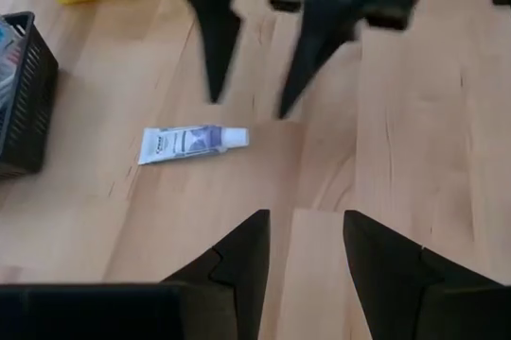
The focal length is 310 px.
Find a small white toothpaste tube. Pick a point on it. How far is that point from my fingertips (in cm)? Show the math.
Where the fingertips would meet: at (309, 226), depth ≈ 11.0 cm
Small white toothpaste tube: at (169, 143), depth ≈ 26.4 cm
Forward = object depth − fingertip depth = 26.4 − 11.0 = 15.4 cm
Right of the fingertips ≈ -10.6 cm
Down from the fingertips ≈ -4.5 cm
Distance = √(forward² + right² + down²) = √(15.4² + (-10.6)² + (-4.5)²) = 19.2 cm
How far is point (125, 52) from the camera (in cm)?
32.3
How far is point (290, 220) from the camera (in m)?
0.244
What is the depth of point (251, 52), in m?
0.312
